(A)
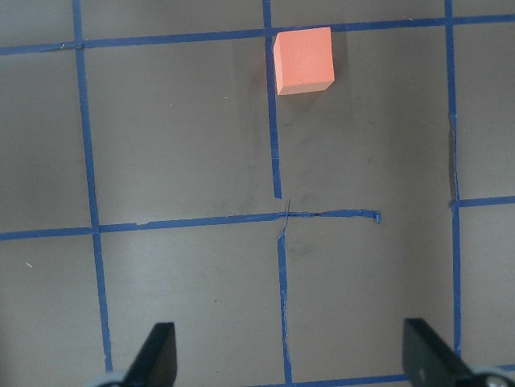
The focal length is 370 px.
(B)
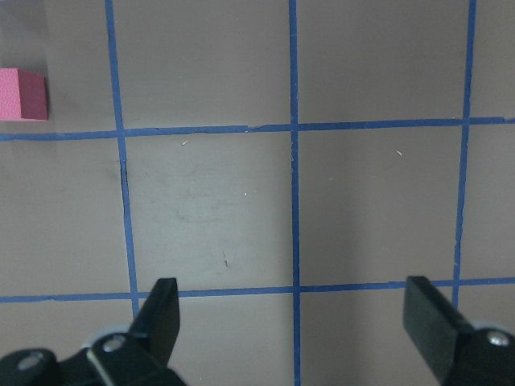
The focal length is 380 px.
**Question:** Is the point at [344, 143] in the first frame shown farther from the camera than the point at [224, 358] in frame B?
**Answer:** No.

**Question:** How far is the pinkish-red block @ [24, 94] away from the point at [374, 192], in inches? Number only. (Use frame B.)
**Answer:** 18.8

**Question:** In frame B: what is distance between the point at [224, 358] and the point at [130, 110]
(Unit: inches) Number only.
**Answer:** 15.5

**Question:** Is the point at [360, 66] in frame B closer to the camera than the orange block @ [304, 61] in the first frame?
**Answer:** No.

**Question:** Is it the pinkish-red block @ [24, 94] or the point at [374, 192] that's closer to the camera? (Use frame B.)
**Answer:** pinkish-red block @ [24, 94]

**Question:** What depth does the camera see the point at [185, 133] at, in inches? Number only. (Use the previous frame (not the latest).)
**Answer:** 19.3

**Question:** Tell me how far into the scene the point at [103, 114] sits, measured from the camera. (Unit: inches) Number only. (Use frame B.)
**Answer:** 20.3

